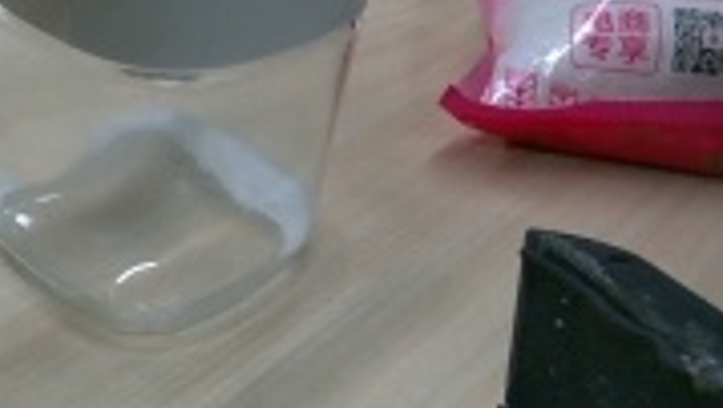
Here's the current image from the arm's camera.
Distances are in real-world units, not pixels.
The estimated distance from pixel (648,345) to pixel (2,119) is 0.138 metres.
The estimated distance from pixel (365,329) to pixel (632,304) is 0.125 metres.
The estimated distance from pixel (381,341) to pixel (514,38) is 0.122 metres.
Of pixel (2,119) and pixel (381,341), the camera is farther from pixel (381,341).
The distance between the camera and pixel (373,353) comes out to 0.203 metres.
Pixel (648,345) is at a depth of 0.083 metres.
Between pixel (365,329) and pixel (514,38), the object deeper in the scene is pixel (514,38).
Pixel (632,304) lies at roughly 0.088 metres from the camera.
